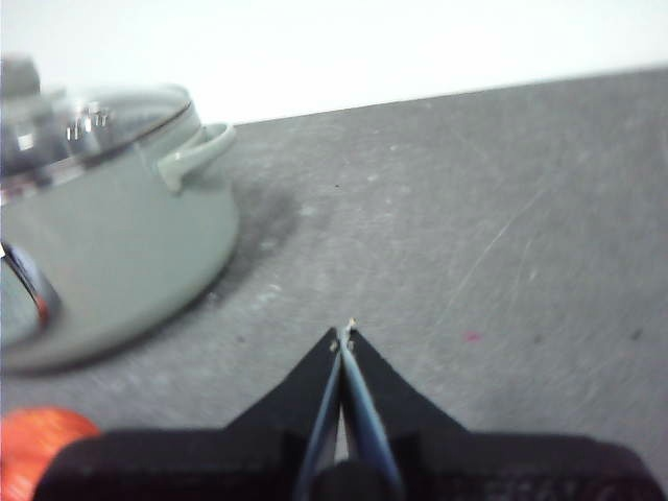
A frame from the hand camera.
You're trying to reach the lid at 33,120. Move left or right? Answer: Easy: left.
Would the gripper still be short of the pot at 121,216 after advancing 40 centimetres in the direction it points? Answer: no
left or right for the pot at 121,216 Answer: Pretty sure it's left.
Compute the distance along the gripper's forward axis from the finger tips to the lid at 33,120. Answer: Approximately 232 millimetres.
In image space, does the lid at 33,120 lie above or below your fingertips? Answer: In the picture, the lid at 33,120 is above the fingertips.
